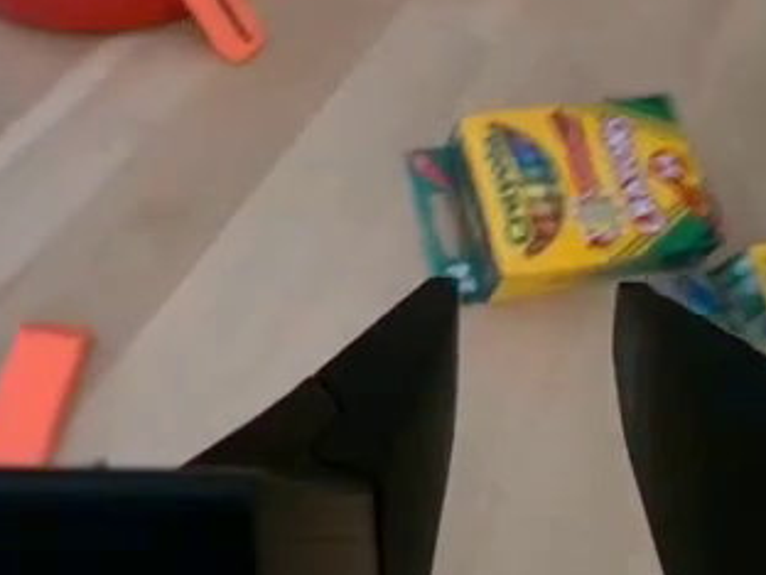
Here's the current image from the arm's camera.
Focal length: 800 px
Prompt: Image-space vertical direction of the orange eraser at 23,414 relative to the box at 563,200: up or down?
Response: down

Prompt: To reach the orange eraser, does the box at 563,200 need to go left or right, judging by the image?
Response: left

